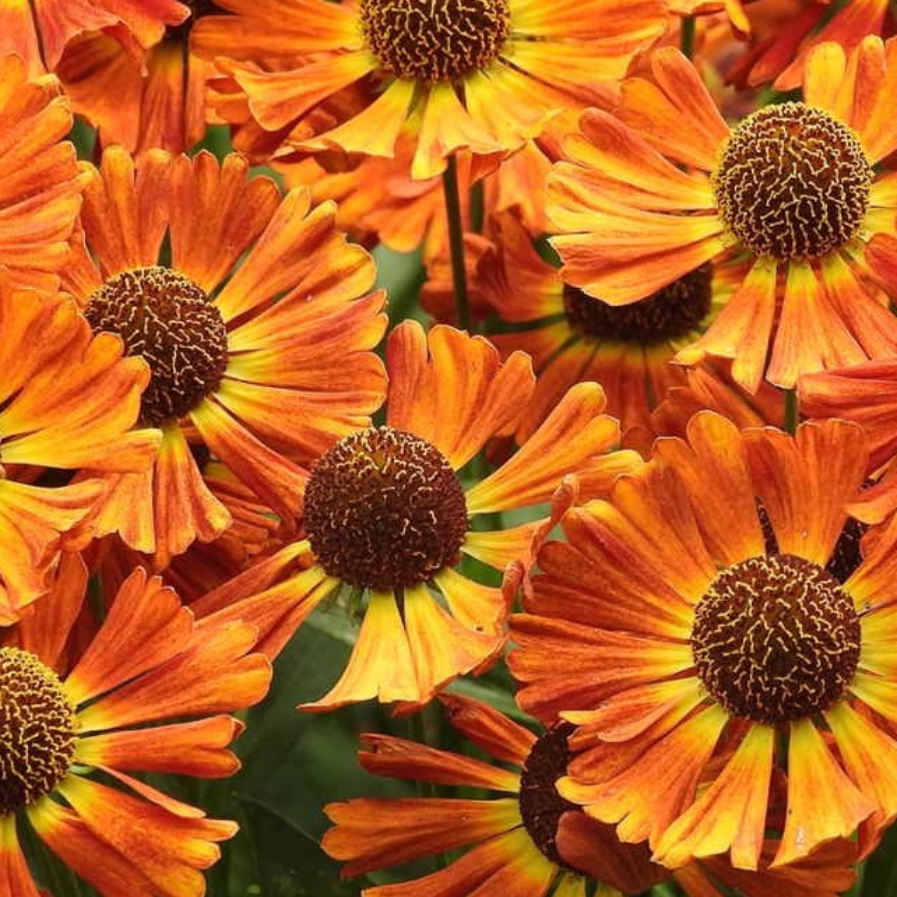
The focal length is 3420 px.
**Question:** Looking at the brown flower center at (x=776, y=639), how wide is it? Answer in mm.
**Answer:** 18

